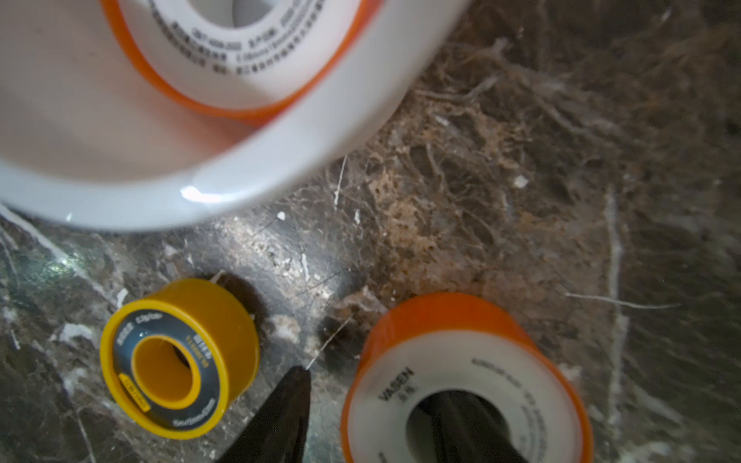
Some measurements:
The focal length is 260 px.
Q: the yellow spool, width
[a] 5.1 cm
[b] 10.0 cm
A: [a] 5.1 cm
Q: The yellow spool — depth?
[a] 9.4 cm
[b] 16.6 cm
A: [a] 9.4 cm
